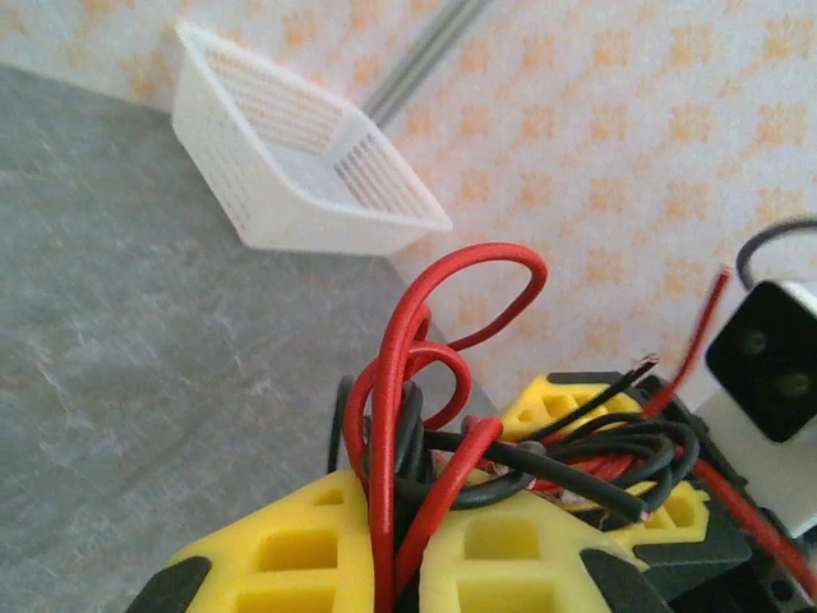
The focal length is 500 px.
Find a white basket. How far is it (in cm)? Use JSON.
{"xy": [327, 184], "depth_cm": 76.3}
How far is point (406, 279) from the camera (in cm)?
75.5
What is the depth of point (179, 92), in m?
0.530
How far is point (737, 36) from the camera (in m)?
0.576
